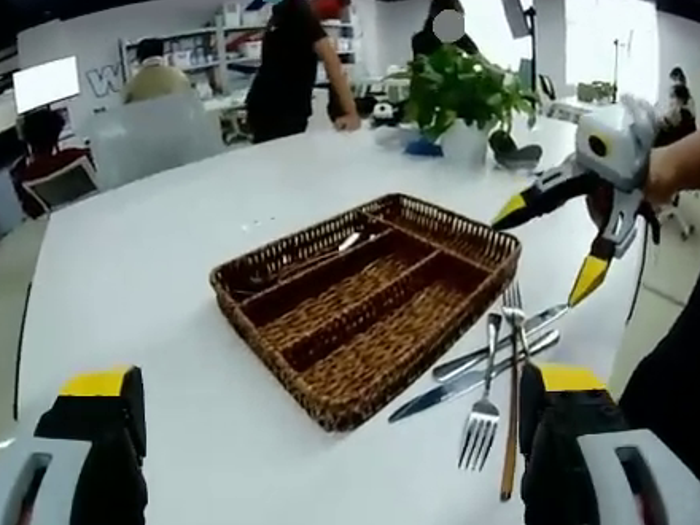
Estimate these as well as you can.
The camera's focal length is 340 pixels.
[INFO] the surface at (x=242, y=42) z distance from camera: 424.3 centimeters
[INFO] the potted plant seen at (x=466, y=99) range from camera: 72.6 centimeters
[INFO] camera range to the surface at (x=94, y=94): 338.5 centimeters
[INFO] farther target (the surface at (x=299, y=377), the surface at (x=576, y=46)): The surface at (x=576, y=46)
[INFO] the surface at (x=198, y=443) z-depth: 24.4 centimeters
[INFO] the surface at (x=212, y=234) camera distance: 58.0 centimeters
[INFO] est. distance the surface at (x=212, y=234) to the potted plant seen at (x=466, y=99): 66.6 centimeters
[INFO] the surface at (x=180, y=416) distance from lens: 26.6 centimeters
